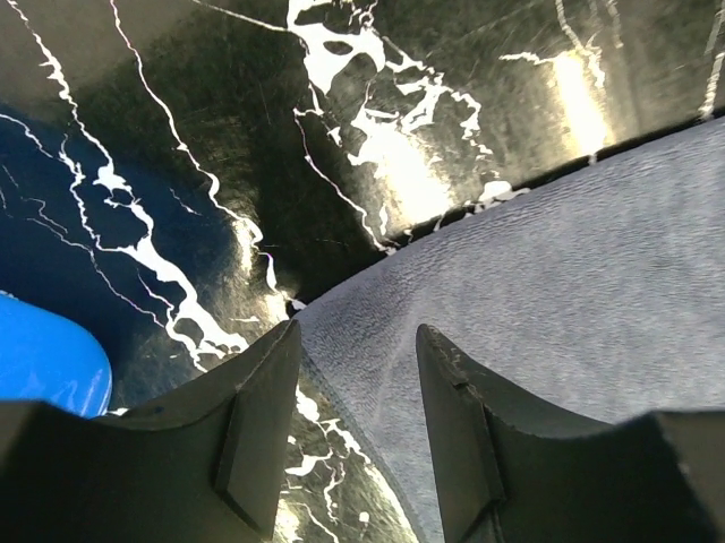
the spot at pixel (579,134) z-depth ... 17.1 cm
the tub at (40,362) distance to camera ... 14.7 cm
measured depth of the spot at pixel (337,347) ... 17.3 cm
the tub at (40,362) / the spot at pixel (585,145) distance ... 21.4 cm
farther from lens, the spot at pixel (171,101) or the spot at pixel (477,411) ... the spot at pixel (171,101)
